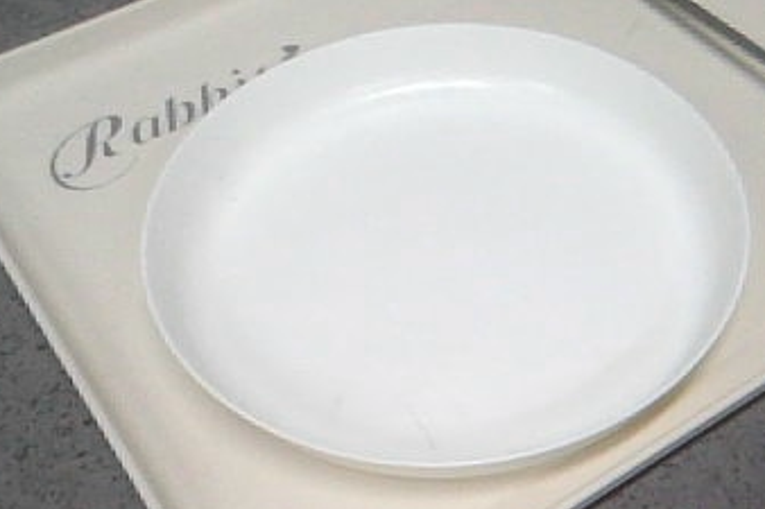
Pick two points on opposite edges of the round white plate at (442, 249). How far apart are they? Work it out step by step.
True size ≈ 18.1 cm
Edge pixels: (143, 249), (748, 249)
Size in the image = 748 − 143 = 605 px
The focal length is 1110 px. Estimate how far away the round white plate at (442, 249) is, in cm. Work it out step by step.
Distance from the camera = focal length × true size / size in the image = 1110 × 18.1 / 605 = 33.2 cm
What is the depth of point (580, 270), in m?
0.347
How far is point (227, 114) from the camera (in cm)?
36.8
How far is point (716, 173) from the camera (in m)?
0.352
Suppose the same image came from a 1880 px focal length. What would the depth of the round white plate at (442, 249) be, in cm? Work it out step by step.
Distance from the camera = focal length × true size / size in the image = 1880 × 18.1 / 605 = 56.2 cm
